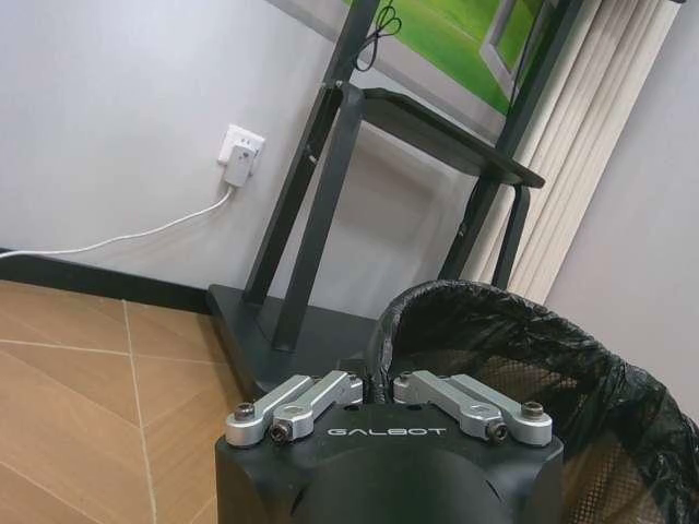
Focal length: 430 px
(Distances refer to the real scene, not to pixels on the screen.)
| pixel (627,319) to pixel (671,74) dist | 0.75 m. |
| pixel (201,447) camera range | 0.59 m. |
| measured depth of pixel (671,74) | 1.29 m. |
